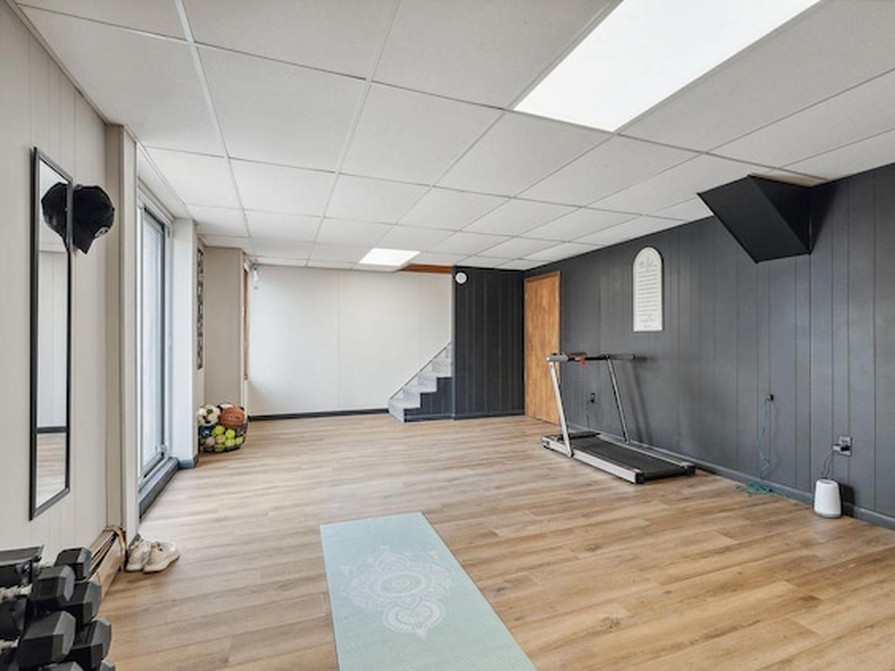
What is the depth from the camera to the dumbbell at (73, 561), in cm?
117.3
